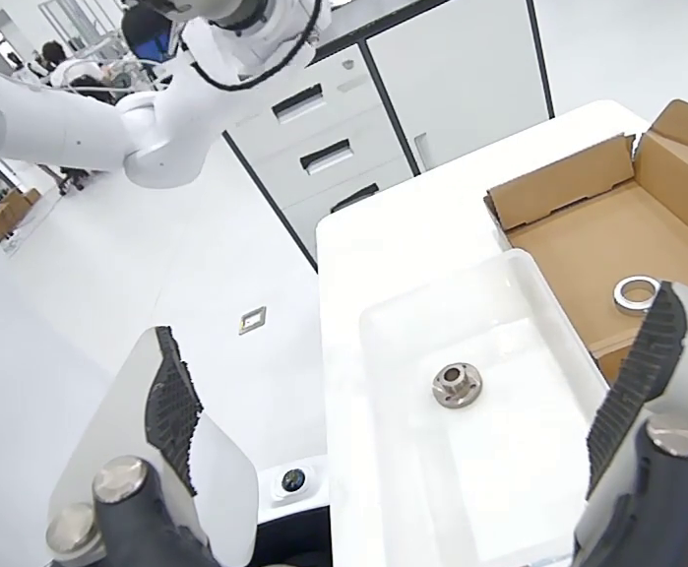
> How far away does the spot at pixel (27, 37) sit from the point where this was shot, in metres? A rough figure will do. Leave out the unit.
5.97
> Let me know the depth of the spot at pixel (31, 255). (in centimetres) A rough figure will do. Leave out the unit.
423
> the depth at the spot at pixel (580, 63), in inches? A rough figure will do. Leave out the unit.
96
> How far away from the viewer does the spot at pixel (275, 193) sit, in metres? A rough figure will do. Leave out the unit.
1.22
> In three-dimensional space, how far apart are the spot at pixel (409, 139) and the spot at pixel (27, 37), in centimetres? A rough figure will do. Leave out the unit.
661
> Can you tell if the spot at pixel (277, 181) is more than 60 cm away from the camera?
Yes
